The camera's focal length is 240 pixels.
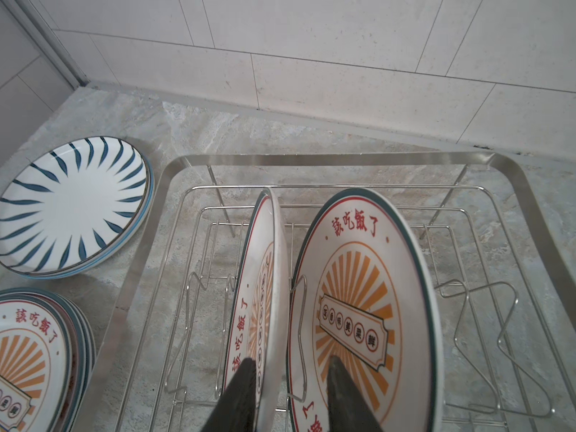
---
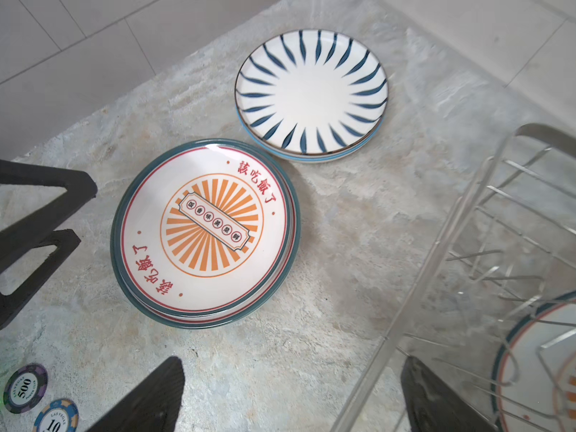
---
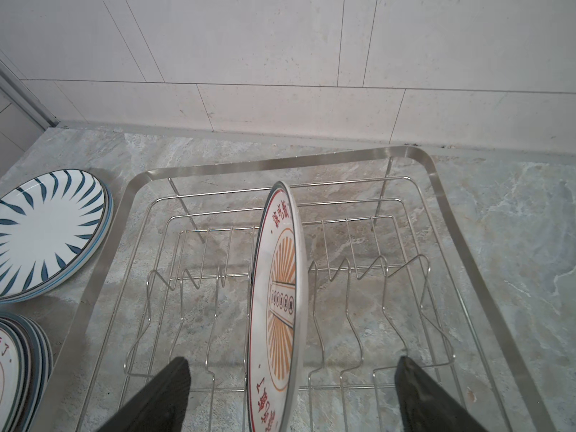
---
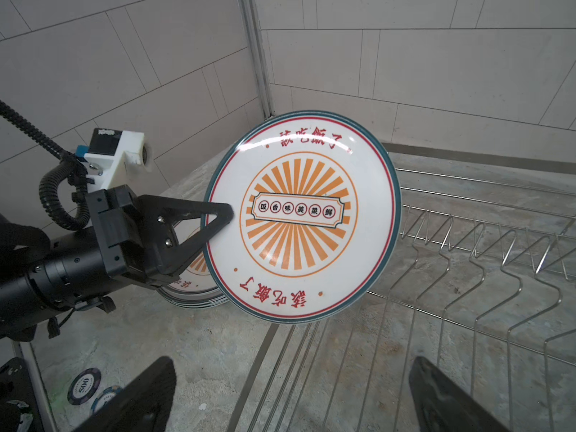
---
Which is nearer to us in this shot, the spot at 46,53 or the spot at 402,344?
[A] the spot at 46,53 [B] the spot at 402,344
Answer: [B] the spot at 402,344
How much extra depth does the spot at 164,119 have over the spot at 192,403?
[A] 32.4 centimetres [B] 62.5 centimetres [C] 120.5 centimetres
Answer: [A] 32.4 centimetres
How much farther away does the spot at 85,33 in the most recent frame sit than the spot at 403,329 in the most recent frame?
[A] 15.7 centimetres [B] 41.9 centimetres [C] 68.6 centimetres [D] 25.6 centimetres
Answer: [A] 15.7 centimetres
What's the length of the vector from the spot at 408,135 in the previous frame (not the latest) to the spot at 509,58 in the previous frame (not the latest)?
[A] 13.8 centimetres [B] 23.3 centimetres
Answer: [A] 13.8 centimetres
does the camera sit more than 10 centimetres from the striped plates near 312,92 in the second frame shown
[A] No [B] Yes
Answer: [B] Yes
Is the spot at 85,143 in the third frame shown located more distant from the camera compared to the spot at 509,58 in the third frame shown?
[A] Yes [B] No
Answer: [A] Yes
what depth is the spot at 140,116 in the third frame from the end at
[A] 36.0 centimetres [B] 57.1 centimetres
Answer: [A] 36.0 centimetres
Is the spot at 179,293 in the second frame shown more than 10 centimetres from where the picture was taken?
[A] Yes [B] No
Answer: [A] Yes
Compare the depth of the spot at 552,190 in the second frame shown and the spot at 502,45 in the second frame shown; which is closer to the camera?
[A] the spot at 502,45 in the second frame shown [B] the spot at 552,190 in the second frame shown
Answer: [B] the spot at 552,190 in the second frame shown
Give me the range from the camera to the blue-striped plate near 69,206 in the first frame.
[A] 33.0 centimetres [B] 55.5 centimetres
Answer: [A] 33.0 centimetres
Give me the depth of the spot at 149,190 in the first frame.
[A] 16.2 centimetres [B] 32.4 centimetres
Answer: [B] 32.4 centimetres
